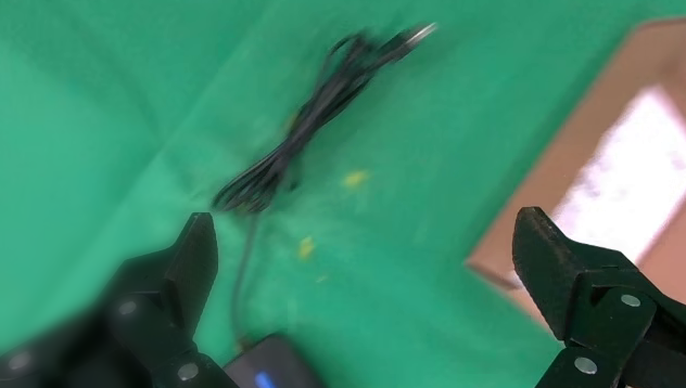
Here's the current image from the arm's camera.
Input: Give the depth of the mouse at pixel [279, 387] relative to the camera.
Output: 32.8 cm.
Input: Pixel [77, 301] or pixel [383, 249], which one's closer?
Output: Pixel [77, 301].
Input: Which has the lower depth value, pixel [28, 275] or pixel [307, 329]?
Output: Pixel [28, 275].
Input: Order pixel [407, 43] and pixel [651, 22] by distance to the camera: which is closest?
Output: Pixel [407, 43].
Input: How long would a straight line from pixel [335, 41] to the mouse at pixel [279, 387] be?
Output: 23.7 cm.
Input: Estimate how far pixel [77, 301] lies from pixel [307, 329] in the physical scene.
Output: 15.1 cm.
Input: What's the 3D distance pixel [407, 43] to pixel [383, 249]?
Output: 14.5 cm.
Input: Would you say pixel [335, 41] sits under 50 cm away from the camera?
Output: Yes.
